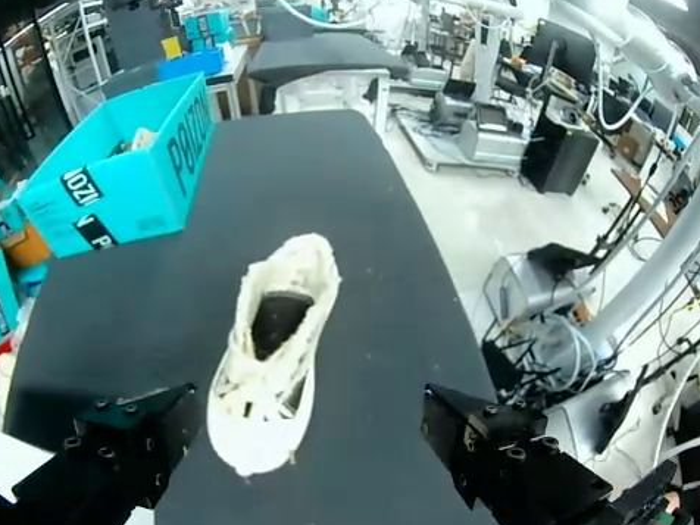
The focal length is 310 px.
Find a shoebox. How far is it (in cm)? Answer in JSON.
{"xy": [96, 196], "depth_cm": 36.3}
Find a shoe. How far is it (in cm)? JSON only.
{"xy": [262, 390], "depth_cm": 23.9}
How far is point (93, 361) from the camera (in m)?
0.327
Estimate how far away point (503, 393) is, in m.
0.863
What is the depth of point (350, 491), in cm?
24.5
